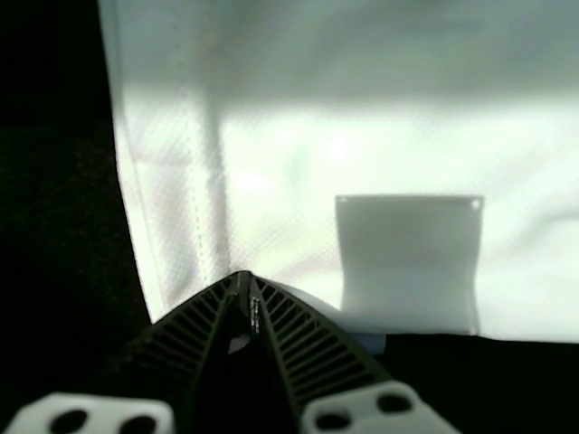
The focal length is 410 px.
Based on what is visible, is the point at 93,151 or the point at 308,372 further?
the point at 93,151

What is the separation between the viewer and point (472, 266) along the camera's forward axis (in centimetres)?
12.6

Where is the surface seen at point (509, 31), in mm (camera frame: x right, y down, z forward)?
(61, -48, 109)

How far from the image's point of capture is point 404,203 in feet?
0.403

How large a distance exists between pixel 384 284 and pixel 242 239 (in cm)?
4.7

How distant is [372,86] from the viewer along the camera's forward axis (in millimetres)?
115

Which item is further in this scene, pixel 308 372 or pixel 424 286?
pixel 424 286

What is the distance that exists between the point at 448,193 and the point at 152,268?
0.310 ft

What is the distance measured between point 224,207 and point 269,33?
5.1cm

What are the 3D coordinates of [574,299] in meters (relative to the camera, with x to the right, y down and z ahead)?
(0.090, 0.027, 0.125)

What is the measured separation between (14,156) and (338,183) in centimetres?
9.8

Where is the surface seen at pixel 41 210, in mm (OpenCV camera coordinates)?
(-76, 0, 131)

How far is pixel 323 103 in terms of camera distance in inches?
4.58

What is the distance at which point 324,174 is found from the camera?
0.399ft

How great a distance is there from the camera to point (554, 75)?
111mm

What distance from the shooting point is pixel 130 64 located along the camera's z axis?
114mm

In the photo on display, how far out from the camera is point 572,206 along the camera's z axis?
0.118m

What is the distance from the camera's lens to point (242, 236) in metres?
0.129

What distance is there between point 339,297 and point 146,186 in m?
0.069

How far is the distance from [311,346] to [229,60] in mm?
79
